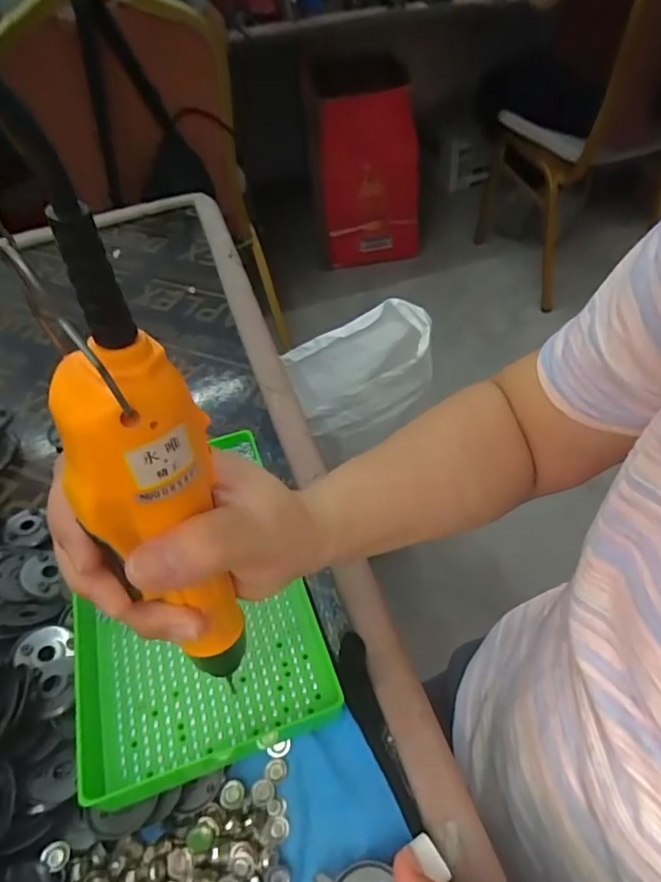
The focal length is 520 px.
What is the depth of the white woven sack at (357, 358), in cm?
71.4
